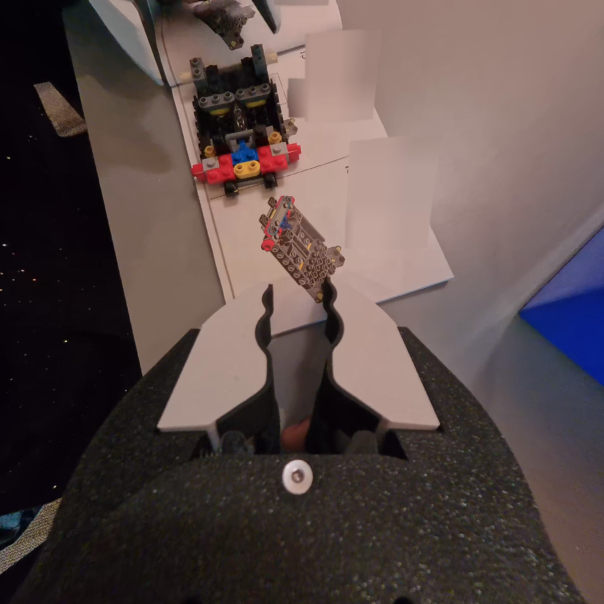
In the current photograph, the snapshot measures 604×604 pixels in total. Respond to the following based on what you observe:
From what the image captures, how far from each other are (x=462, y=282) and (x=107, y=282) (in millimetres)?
234

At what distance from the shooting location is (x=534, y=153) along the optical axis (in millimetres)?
155

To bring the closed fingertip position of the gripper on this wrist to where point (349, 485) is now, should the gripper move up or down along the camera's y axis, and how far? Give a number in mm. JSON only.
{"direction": "down", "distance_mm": 45}

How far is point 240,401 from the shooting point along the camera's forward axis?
0.068 meters

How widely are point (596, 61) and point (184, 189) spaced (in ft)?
0.920

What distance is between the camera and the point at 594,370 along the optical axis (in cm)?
12.1

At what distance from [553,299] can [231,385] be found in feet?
0.460

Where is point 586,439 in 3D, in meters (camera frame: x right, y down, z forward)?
(0.140, 0.067, 0.124)

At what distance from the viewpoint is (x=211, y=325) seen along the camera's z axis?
9.6 centimetres

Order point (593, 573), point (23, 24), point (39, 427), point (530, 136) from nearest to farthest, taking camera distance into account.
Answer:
point (593, 573) < point (530, 136) < point (39, 427) < point (23, 24)

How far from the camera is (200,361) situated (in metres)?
0.080

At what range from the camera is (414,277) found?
0.478 feet

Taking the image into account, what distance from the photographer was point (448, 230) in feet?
0.492

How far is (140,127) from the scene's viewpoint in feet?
0.587

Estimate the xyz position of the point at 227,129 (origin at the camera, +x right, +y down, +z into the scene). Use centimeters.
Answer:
(-4.9, -11.4, 16.8)

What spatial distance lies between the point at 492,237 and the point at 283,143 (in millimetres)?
135

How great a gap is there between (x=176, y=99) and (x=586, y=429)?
12.29 inches

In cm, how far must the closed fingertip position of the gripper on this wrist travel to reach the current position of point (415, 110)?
14.1

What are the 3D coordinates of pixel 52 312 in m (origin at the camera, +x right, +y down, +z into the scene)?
(-0.169, 0.007, 0.172)

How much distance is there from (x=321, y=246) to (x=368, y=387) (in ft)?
0.325

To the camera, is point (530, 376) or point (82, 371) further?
point (82, 371)

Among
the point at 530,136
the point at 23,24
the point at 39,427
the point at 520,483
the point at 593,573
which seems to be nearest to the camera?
the point at 520,483

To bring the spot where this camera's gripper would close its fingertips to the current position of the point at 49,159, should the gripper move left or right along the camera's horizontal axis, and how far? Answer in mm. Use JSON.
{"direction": "left", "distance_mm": 184}

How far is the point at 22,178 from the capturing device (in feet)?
0.587

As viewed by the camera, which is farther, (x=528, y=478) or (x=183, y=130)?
(x=183, y=130)

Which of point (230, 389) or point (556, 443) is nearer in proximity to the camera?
point (230, 389)

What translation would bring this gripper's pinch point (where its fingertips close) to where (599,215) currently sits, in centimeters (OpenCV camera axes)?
(17.2, -4.0, 0.1)
